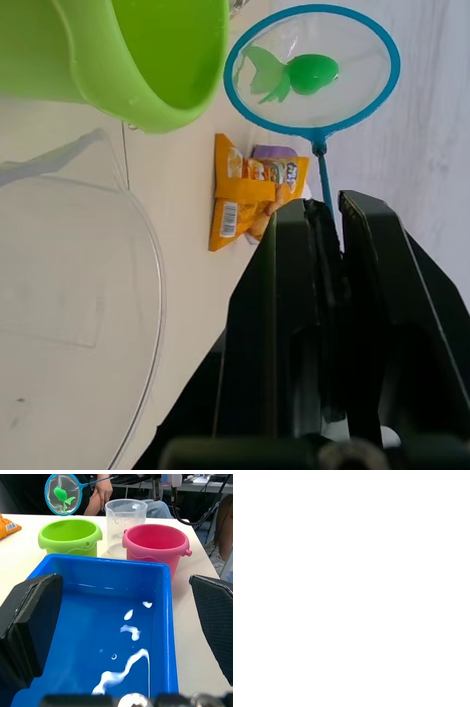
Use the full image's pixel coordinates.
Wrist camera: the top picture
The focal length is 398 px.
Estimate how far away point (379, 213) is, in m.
0.076
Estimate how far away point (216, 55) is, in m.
0.195
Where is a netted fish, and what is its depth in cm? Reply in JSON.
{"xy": [296, 75], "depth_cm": 17.3}
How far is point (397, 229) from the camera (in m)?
0.072
